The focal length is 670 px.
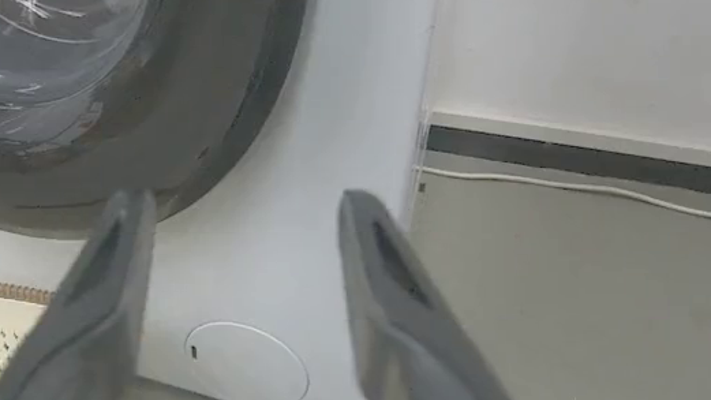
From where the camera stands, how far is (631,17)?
2.896ft

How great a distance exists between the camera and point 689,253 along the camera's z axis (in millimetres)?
907

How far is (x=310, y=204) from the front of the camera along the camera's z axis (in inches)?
18.18

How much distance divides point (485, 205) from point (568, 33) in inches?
9.70

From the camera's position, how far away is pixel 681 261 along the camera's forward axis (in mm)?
893

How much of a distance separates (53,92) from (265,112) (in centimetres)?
19.1

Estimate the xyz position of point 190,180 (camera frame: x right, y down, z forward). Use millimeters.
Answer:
(-102, -12, 404)

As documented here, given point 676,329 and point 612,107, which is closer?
point 676,329

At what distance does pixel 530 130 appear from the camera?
3.271 ft

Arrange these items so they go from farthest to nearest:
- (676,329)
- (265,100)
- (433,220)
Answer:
(433,220)
(676,329)
(265,100)

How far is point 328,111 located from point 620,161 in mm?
690

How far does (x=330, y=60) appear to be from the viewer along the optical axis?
395 mm

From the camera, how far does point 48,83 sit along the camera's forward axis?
0.465m

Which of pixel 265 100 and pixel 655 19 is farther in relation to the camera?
pixel 655 19

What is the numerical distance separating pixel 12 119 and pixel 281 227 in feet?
0.686

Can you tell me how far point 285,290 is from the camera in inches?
20.29

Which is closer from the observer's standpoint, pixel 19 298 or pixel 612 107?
pixel 19 298

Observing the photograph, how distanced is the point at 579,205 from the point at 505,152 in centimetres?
12.5

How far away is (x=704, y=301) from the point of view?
84.2 cm

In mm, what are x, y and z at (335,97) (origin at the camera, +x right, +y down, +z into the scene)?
(-13, -62, 410)

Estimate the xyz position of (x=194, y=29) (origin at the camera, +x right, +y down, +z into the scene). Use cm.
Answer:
(-8.5, -9.1, 34.3)

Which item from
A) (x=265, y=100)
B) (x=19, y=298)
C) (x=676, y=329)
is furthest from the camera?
(x=676, y=329)

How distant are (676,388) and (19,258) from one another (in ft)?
2.152
